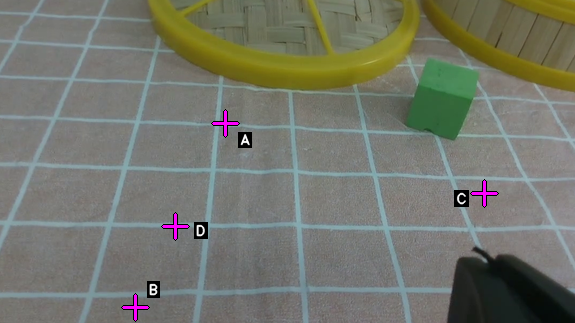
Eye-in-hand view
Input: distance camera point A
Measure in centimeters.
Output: 30.9 cm.
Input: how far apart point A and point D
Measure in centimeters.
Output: 8.5 cm.
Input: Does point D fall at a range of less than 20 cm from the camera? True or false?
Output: False.
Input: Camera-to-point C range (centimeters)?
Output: 28.7 cm.
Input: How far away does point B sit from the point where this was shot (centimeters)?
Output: 21.6 cm.
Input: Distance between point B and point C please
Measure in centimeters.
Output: 20.4 cm.
